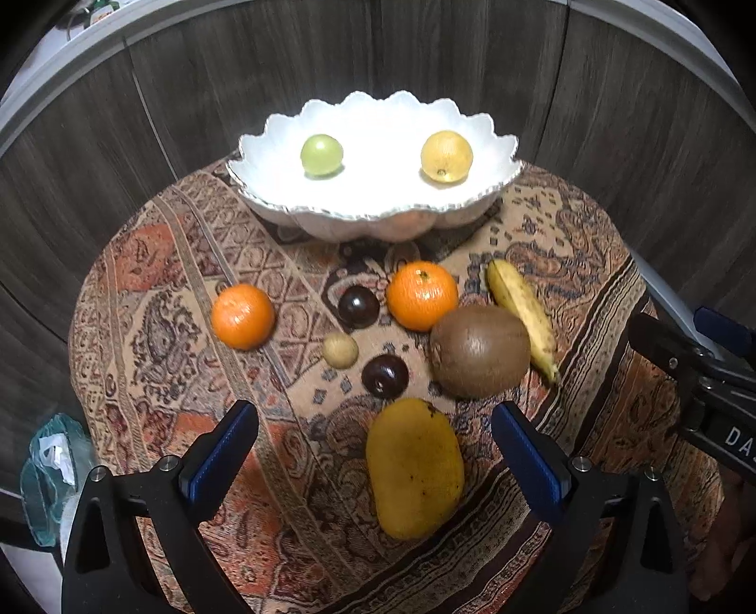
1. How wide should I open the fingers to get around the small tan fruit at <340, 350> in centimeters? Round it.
2 centimeters
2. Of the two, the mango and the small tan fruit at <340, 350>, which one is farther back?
the small tan fruit
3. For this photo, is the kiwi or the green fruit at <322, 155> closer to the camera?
the kiwi
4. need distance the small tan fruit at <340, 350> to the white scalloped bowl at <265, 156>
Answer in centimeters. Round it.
24 centimeters
